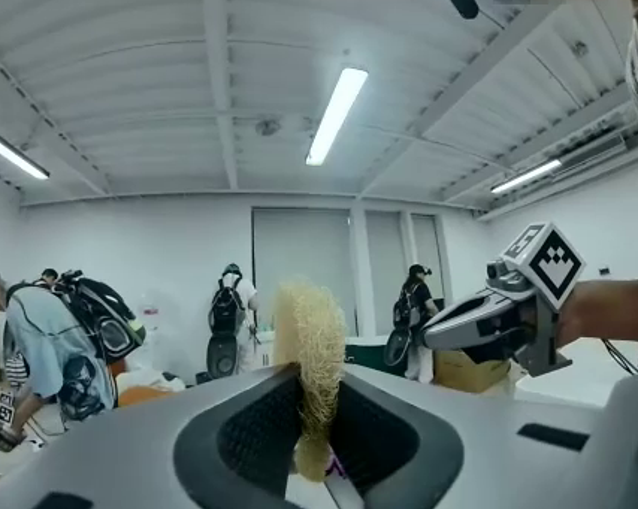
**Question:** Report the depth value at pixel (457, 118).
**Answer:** 2.0 m.

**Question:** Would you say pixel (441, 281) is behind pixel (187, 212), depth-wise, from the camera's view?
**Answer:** Yes.

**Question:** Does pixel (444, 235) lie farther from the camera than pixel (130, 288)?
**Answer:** Yes.

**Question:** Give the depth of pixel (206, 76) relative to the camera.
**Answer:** 1.4 m.

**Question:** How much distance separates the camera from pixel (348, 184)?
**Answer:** 3.4 m.

